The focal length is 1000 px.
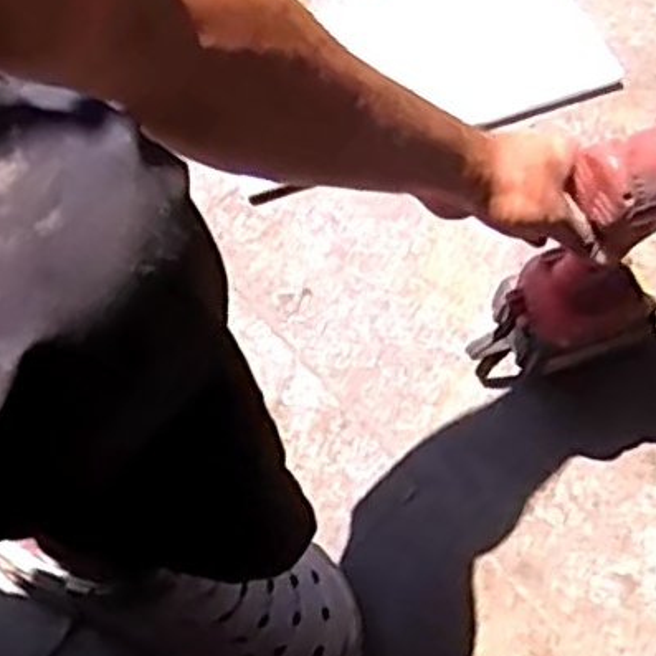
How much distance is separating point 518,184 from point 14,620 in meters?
0.46

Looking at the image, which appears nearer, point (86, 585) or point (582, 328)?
point (86, 585)

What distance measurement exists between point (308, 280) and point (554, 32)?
0.37 m

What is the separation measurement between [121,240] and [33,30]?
0.13 meters

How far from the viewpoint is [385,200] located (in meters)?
0.87

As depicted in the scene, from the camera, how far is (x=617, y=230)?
646mm

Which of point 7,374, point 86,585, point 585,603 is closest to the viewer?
point 7,374

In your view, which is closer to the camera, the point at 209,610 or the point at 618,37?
the point at 209,610

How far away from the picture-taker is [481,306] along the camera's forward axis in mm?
834

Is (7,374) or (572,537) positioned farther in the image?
(572,537)

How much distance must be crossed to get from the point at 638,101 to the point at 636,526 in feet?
1.35

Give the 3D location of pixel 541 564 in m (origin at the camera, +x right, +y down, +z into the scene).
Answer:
(0.155, 0.170, 0.762)

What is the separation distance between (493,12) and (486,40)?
3.0 cm

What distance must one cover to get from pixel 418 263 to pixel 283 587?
11.96 inches

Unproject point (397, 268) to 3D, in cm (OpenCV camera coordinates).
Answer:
(5.9, -5.2, 86.0)

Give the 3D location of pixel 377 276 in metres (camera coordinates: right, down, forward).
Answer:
(0.042, -0.044, 0.853)

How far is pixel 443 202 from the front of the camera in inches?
24.67

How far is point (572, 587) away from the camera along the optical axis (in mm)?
756

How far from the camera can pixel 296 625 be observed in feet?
2.23

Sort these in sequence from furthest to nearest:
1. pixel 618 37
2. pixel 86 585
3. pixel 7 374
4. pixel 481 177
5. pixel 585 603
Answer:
pixel 618 37 > pixel 585 603 > pixel 86 585 > pixel 481 177 > pixel 7 374

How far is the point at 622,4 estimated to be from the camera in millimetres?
1003

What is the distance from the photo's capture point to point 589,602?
0.75m

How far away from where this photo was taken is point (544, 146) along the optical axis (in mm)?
635
